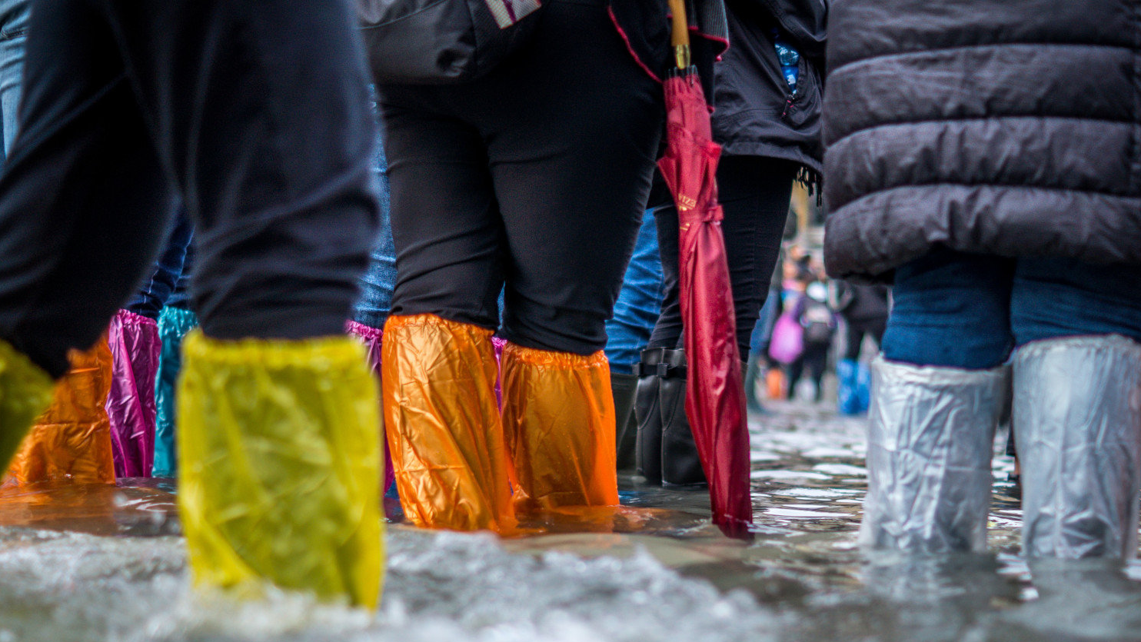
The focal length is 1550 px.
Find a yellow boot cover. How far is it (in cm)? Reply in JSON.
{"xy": [280, 465], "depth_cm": 172.6}
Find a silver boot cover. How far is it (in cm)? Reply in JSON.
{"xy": [1080, 444], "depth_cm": 207.1}
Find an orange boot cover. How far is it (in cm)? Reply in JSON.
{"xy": [445, 424], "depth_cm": 240.5}
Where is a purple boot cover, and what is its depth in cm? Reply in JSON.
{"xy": [132, 392], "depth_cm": 322.6}
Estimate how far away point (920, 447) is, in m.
2.16
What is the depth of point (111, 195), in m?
1.96
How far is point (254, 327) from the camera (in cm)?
174.1
